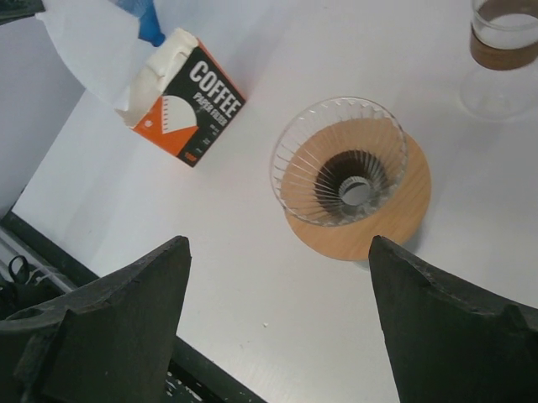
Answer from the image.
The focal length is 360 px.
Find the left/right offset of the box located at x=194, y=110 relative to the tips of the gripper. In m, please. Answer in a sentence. With respect to the gripper tips, the lateral displacement of the box located at x=194, y=110 is 0.119 m to the left.
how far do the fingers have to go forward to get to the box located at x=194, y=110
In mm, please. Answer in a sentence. Along the gripper's pointing direction, the box located at x=194, y=110 lies ahead of the fingertips by 325 mm.
